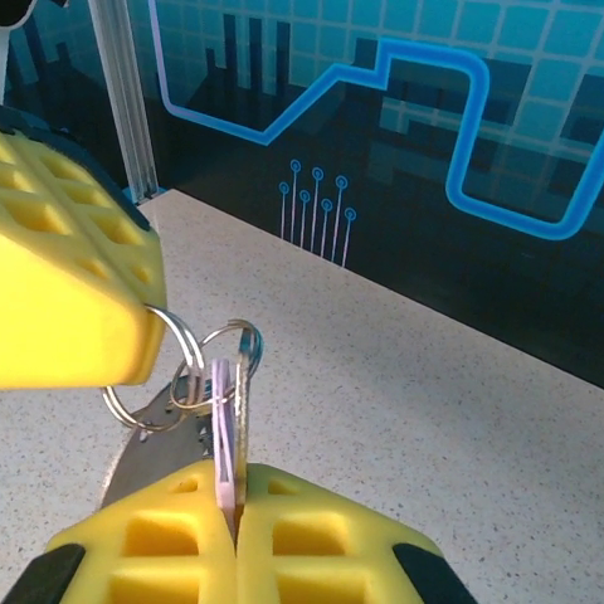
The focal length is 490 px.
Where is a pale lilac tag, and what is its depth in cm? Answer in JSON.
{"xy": [220, 368], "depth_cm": 7.5}
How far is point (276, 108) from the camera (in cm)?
63.4
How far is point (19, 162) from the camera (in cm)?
10.4
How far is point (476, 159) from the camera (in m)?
0.489
